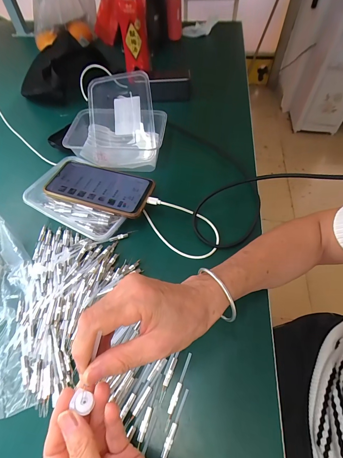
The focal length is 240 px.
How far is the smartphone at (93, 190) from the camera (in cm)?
38.7
